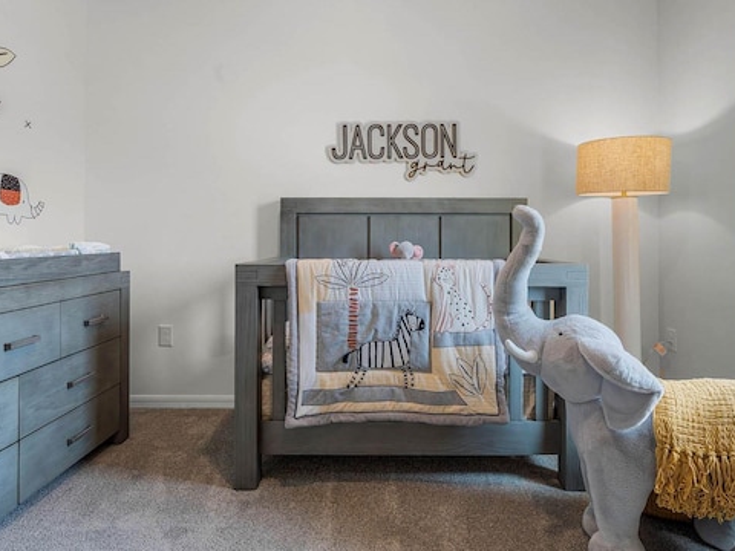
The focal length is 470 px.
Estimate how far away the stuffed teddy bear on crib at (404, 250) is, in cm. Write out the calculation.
Edges: (388, 250), (423, 250)
Actual size ≈ 16.3 cm
Apparent size = 423 − 388 = 35 px
Distance = focal length × actual size ÷ apparent size = 470 × 16.3 ÷ 35 = 218.9 cm
